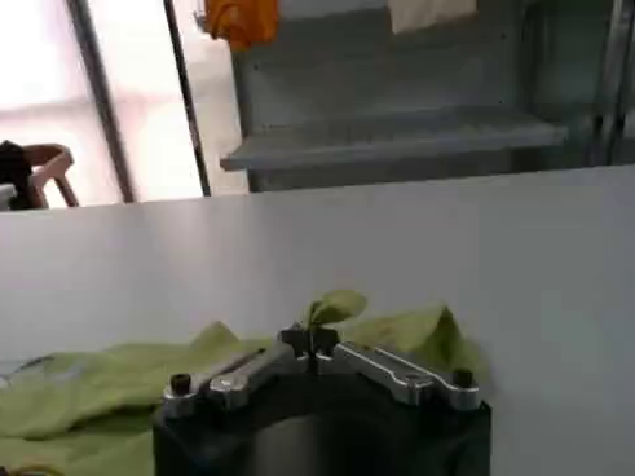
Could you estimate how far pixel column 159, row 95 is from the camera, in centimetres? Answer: 174.8 centimetres
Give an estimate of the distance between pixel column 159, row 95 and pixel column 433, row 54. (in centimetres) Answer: 108.6 centimetres
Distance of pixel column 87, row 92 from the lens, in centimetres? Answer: 180.5 centimetres
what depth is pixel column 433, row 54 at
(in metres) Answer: 1.371 metres
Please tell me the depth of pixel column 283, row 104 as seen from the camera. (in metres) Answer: 1.479 metres
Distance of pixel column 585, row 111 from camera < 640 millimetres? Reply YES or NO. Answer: NO
